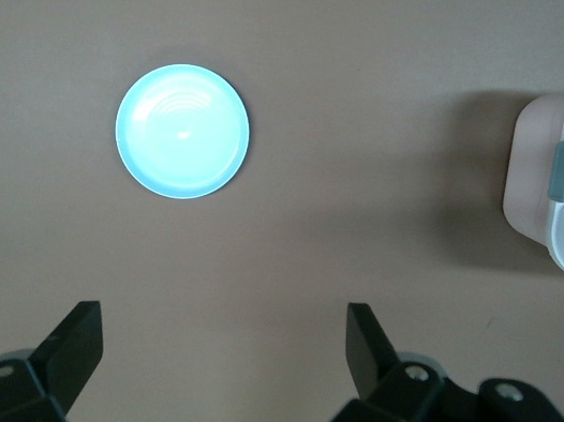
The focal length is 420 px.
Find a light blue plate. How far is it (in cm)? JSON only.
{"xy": [180, 122], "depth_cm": 58.5}
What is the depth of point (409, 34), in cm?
56.8
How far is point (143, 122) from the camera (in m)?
0.587
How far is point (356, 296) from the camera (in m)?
0.610
